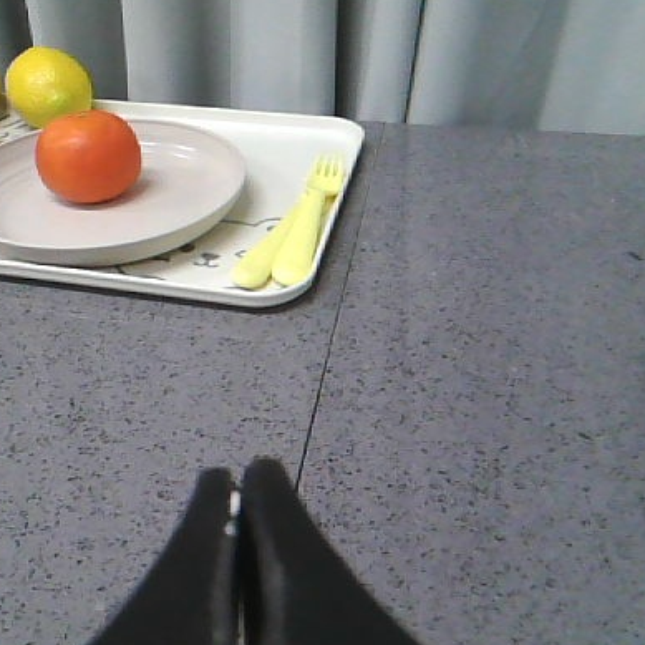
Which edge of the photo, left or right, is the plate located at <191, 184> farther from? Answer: right
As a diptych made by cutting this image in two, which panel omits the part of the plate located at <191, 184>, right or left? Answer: right
